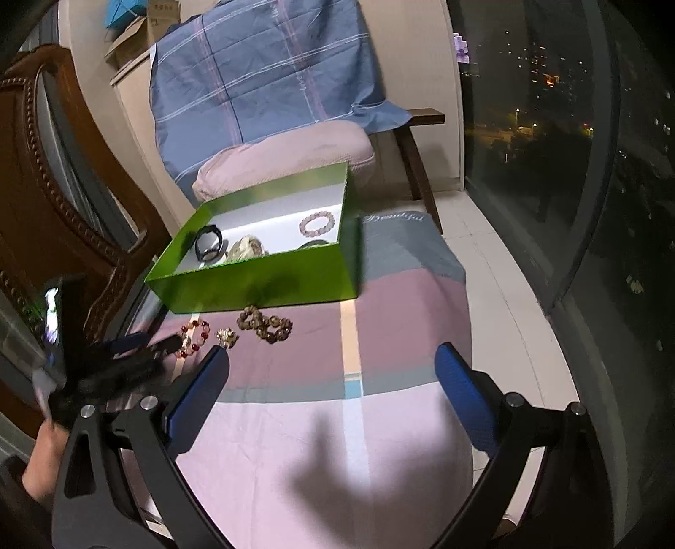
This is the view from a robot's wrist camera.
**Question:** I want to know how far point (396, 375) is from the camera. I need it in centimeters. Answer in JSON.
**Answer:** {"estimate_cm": 19.5}

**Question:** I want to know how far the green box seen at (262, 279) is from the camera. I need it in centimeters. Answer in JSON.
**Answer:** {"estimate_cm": 25.4}

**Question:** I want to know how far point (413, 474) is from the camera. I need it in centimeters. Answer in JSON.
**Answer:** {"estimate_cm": 13.5}

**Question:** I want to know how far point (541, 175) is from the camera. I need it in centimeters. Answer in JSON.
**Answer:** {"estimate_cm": 55.5}

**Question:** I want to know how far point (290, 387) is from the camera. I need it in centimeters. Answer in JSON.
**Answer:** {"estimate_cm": 21.2}

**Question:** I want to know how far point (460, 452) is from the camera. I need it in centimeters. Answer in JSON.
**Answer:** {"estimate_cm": 13.8}

